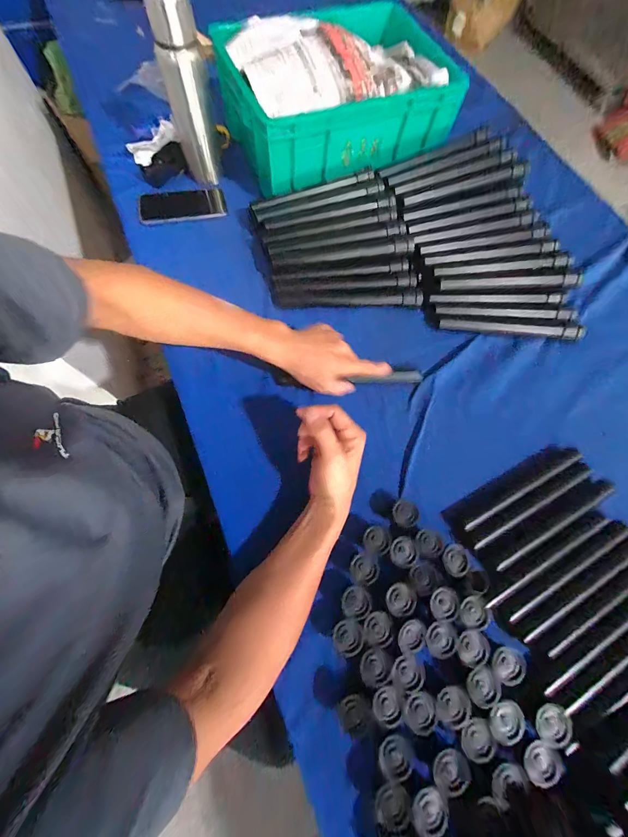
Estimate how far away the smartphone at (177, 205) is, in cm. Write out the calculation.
Opposite edges: (138, 210), (225, 202)
Physical size parallel to the image plane ≈ 17.1 cm
Apparent size = √((225 - 138)² + (210 - 202)²) = 87 px
Focal length ≈ 310 px
Depth = focal length × physical size / apparent size = 310 × 17.1 / 87 = 60.9 cm
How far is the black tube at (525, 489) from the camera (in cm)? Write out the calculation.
Opposite edges: (464, 528), (579, 453)
Physical size parallel to the image plane ≈ 19.7 cm
Apparent size = √((579 - 464)² + (528 - 453)²) = 137 px
Depth = focal length × physical size / apparent size = 310 × 19.7 / 137 = 44.6 cm
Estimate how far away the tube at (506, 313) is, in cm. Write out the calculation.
Opposite edges: (437, 314), (577, 315)
Physical size parallel to the image plane ≈ 24.6 cm
Apparent size = √((577 - 437)² + (315 - 314)²) = 140 px
Depth = focal length × physical size / apparent size = 310 × 24.6 / 140 = 54.5 cm
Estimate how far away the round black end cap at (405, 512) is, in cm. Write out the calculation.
Opposite edges: (405, 499), (405, 529)
Physical size parallel to the image plane ≈ 4.0 cm
Apparent size = 529 - 499 = 30 px
Depth = focal length × physical size / apparent size = 310 × 4.0 / 30 = 41.3 cm
